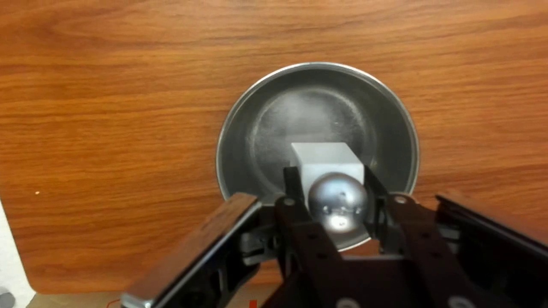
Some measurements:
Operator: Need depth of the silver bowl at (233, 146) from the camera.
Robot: Around 20.5 cm
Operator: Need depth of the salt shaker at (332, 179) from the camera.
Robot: Around 14.1 cm
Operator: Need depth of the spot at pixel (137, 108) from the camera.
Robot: Around 23.2 cm
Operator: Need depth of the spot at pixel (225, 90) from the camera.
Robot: Around 22.6 cm
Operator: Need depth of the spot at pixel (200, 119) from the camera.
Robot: Around 23.3 cm
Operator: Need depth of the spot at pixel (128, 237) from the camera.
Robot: Around 26.4 cm
